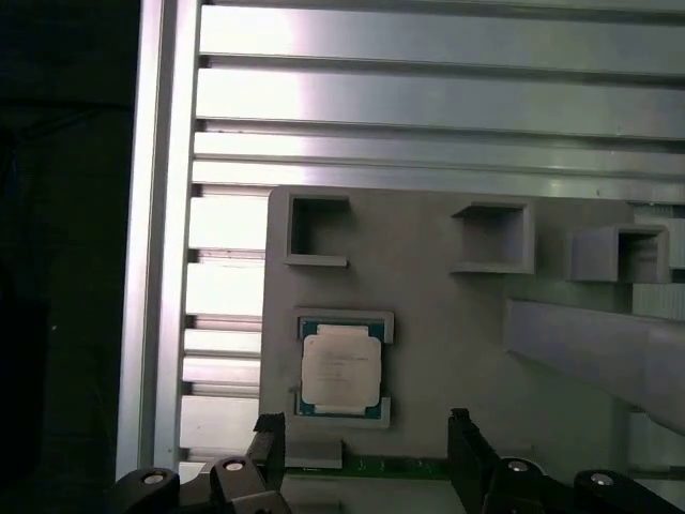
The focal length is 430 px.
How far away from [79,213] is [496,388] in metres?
1.18

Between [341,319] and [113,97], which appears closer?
[341,319]

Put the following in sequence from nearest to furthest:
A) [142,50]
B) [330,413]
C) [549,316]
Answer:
[549,316] < [330,413] < [142,50]

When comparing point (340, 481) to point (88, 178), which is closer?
point (340, 481)

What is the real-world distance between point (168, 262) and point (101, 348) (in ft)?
3.31

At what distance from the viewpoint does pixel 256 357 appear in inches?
10.09

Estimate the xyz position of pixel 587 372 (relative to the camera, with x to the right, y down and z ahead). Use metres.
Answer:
(0.097, 0.044, 0.166)

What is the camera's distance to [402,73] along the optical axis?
0.26 m

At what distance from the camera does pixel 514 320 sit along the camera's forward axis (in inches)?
9.41

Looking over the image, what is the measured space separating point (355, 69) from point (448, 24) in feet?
0.21

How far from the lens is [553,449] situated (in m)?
0.25

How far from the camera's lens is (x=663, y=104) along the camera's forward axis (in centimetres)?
25.9

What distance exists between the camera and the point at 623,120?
259 mm

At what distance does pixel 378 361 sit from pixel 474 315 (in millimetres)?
64

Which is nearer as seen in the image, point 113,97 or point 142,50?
point 142,50

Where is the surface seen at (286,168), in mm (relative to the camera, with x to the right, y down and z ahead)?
(-33, -56, 259)

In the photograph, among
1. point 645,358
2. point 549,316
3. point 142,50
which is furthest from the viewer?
point 142,50

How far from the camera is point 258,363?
0.26 meters

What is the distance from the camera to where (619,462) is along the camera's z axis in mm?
248

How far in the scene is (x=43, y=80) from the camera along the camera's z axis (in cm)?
111.1

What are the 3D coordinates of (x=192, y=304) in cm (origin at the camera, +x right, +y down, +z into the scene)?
(-9.0, 2.6, 25.6)

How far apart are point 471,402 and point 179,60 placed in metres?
0.27

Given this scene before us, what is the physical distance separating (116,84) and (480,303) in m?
1.20
